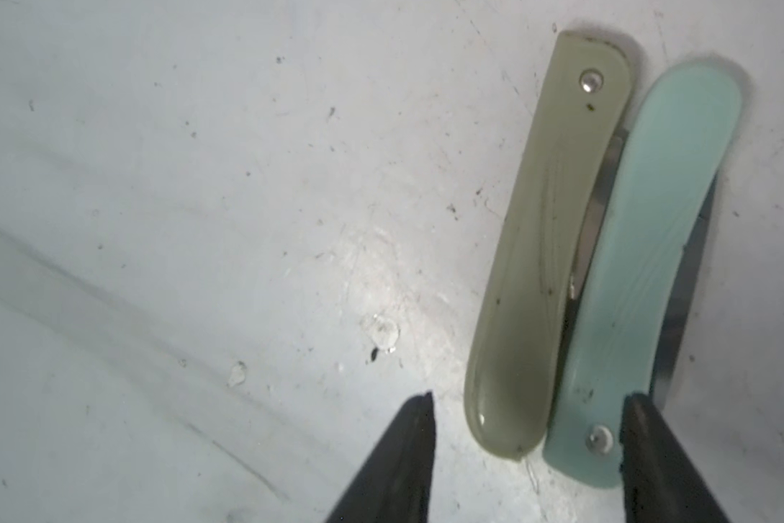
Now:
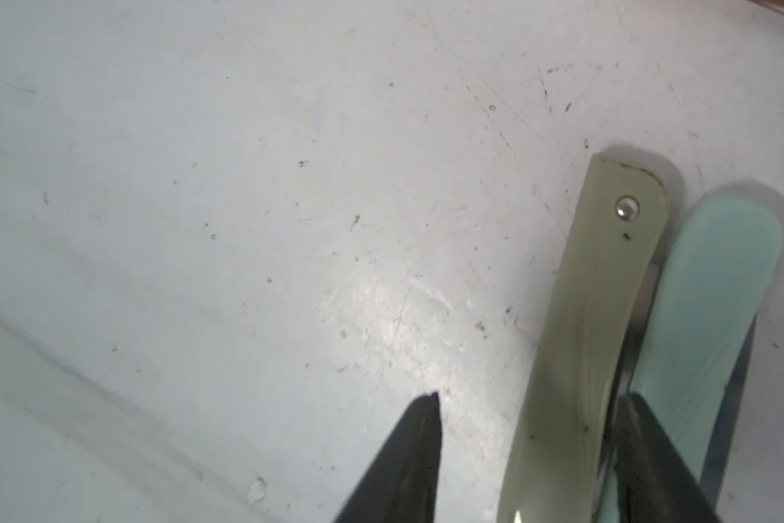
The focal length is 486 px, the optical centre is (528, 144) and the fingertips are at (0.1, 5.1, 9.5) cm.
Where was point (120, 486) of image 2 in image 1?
[108, 376]
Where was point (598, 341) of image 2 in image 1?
[562, 207]
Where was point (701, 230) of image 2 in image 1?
[663, 102]
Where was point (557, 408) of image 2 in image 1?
[522, 274]
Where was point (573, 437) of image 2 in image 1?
[537, 301]
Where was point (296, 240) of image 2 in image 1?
[274, 134]
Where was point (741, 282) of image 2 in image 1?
[700, 147]
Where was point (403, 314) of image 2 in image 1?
[377, 200]
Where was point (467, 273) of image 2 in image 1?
[438, 158]
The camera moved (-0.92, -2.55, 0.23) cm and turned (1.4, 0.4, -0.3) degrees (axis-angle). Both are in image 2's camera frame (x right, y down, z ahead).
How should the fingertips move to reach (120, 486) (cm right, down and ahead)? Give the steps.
Same point in image 1: (108, 376)
Lens distortion: small
Without the rotation = (108, 376) rotated by (-1.4, -0.4, 0.3) degrees = (96, 390)
Disparity in y = 390 - 486 = -96 px
Pixels from centre = 390 - 144 = 246 px
Depth = (focal length * move down - pixels from centre * move ahead) / disparity = (486 * (-2.55) - 246 * 0.23) / (-96) = (-1239.3 - 56.58) / (-96) = -1295.88 / (-96) = 13.5 cm
Right of the camera: about -11.4 cm
Down from the camera: about 8.9 cm
Offset = (right, down, depth) - fingertips = (-11.4, 8.9, 13.5) - (0.1, 5.1, 9.5) = (-11.5, 3.8, 4.0) cm
Between the fingers? no
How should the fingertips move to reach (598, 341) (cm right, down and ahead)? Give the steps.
Same point in image 1: (562, 207)
Lens distortion: small
Without the rotation = (562, 207) rotated by (-1.4, -0.4, 0.3) degrees = (558, 219)
Disparity in y = 219 - 341 = -122 px
Pixels from centre = 219 - 144 = 75 px
Depth = (focal length * move down - pixels from centre * move ahead) / disparity = (486 * (-2.55) - 75 * 0.23) / (-122) = (-1239.3 - 17.25) / (-122) = -1256.55 / (-122) = 10.3 cm
Right of the camera: about 1.5 cm
Down from the camera: about 3.9 cm
Offset = (right, down, depth) - fingertips = (1.5, 3.9, 10.3) - (0.1, 5.1, 9.5) = (1.4, -1.2, 0.8) cm
Between the fingers? maybe
